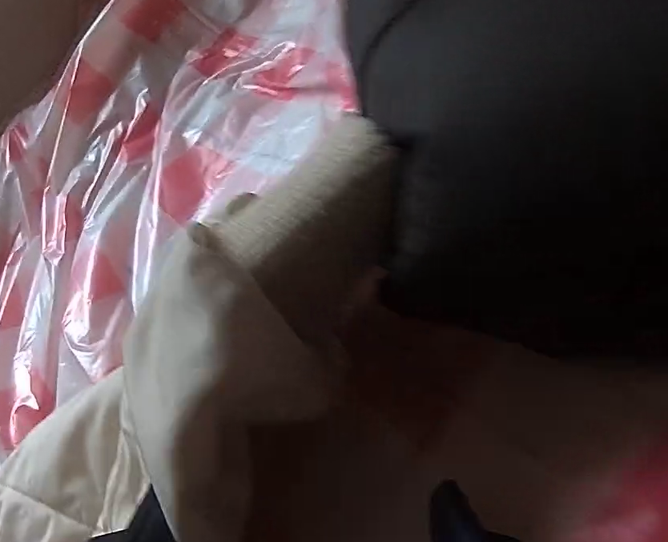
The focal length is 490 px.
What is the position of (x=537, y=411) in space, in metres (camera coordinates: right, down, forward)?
(0.058, 0.037, 0.126)

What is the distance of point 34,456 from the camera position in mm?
198

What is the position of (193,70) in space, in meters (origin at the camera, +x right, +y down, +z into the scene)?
(-0.121, -0.185, 0.409)

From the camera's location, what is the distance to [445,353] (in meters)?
0.151

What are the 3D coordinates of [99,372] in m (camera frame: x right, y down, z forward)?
(-0.130, 0.053, 0.248)

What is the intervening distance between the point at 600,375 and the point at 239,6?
1.447ft

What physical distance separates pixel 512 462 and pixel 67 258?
0.343 m

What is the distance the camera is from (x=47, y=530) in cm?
17.6

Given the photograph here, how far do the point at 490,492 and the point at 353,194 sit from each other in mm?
87

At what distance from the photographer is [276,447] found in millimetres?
166

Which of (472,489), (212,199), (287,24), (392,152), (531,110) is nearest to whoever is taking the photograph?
(531,110)

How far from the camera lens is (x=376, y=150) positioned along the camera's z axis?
10.3cm

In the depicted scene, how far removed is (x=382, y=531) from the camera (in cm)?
13.0

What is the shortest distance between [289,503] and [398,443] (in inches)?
1.71

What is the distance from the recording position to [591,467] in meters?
0.109

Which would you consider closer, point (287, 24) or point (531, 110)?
point (531, 110)

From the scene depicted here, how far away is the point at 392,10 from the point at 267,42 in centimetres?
28.6

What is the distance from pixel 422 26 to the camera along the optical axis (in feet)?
0.346

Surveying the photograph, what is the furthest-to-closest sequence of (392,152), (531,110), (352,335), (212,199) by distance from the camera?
(212,199)
(352,335)
(392,152)
(531,110)

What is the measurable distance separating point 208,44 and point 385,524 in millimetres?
432

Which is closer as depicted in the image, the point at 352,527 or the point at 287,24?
the point at 352,527

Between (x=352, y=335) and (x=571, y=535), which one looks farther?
(x=352, y=335)

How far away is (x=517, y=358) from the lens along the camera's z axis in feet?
0.452
